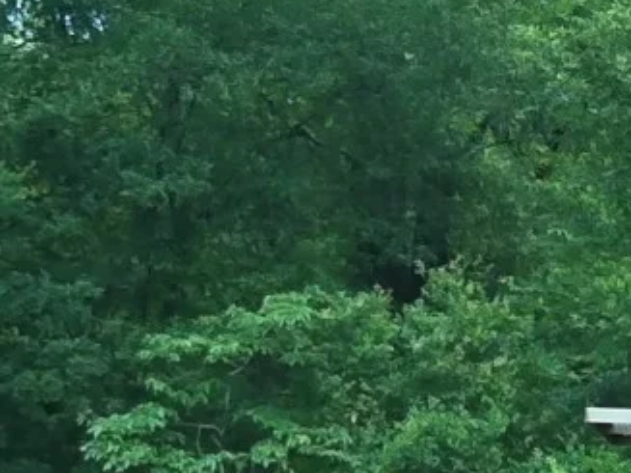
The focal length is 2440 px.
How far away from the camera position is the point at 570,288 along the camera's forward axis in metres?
20.8

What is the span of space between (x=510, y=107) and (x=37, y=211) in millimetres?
4201

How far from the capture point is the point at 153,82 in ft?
70.7

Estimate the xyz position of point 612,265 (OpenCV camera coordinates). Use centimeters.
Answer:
(249, 24, 2043)

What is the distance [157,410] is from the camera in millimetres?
20111

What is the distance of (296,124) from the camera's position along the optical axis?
22105 millimetres

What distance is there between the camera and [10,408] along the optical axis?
21.2 metres

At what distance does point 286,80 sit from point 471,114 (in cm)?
172

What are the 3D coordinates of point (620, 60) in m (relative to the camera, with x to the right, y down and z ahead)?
(2.51, -1.46, 20.12)

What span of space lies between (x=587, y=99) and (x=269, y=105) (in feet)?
10.1

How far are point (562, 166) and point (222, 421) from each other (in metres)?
3.83

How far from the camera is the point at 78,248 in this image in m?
22.2

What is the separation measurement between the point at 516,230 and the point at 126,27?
13.7ft

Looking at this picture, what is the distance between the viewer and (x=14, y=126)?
826 inches

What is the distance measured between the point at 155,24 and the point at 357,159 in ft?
7.75

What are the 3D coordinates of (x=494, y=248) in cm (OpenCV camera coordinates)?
(169, 11, 2301)

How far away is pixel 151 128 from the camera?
21.8 meters

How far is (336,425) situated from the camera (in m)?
20.4
